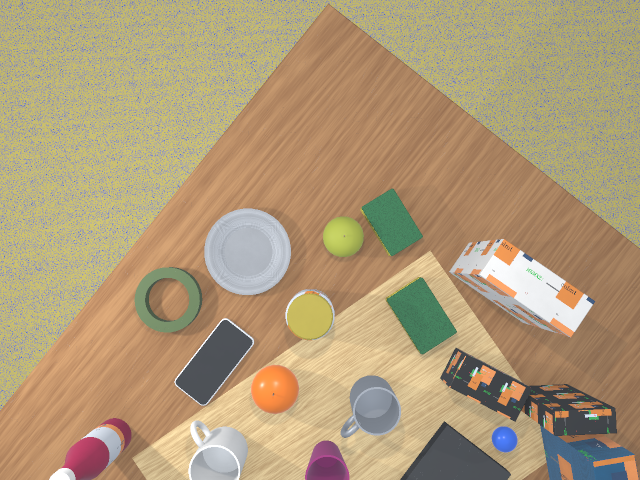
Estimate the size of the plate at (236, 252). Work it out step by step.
Physical size ≈ 14.9 cm
Edges: (204, 252), (290, 252)
Size in pixels = 290 - 204 = 86 px
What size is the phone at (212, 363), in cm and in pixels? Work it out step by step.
Physical size ≈ 14.7 cm
Edges: (188, 395), (240, 328)
Size in pixels = √((240 - 188)² + (395 - 328)²) = 85 px
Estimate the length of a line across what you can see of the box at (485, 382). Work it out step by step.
Physical size ≈ 6.2 cm
Edges: (476, 401), (494, 368)
Size in pixels = √((494 - 476)² + (401 - 368)²) = 38 px
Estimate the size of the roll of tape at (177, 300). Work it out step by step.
Physical size ≈ 11.3 cm
Edges: (135, 300), (201, 300)
Size in pixels = 201 - 135 = 66 px
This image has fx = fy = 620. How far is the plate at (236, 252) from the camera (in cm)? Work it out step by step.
Depth = focal length × physical size / size in pixels = 620 × 14.9 / 86 = 107.4 cm
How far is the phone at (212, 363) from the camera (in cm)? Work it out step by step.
Depth = focal length × physical size / size in pixels = 620 × 14.7 / 85 = 107.2 cm
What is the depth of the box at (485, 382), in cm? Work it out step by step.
Depth = focal length × physical size / size in pixels = 620 × 6.2 / 38 = 101.2 cm
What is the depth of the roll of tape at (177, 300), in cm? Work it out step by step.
Depth = focal length × physical size / size in pixels = 620 × 11.3 / 66 = 106.2 cm
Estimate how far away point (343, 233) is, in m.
1.032
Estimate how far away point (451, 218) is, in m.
1.099
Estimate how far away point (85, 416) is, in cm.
108.4
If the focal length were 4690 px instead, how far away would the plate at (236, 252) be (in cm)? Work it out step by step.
Depth = focal length × physical size / size in pixels = 4690 × 14.9 / 86 = 812.6 cm
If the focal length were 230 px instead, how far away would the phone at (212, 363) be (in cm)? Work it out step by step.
Depth = focal length × physical size / size in pixels = 230 × 14.7 / 85 = 39.8 cm
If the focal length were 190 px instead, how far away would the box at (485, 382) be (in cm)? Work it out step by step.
Depth = focal length × physical size / size in pixels = 190 × 6.2 / 38 = 31.0 cm
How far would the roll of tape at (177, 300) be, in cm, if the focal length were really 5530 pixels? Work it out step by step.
Depth = focal length × physical size / size in pixels = 5530 × 11.3 / 66 = 946.8 cm
